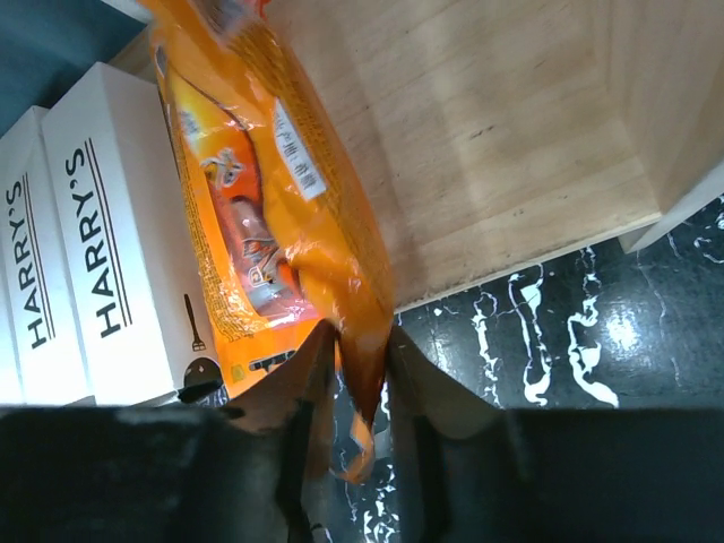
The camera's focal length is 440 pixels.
the spot at pixel (x=628, y=356) depth = 322 millimeters
the shelf @ (x=509, y=147) distance to camera = 155 millimeters
the spot at pixel (x=628, y=114) vs the spot at pixel (x=574, y=315) nearer camera = the spot at pixel (x=628, y=114)
the spot at pixel (x=625, y=183) distance from viewpoint = 138 millimeters
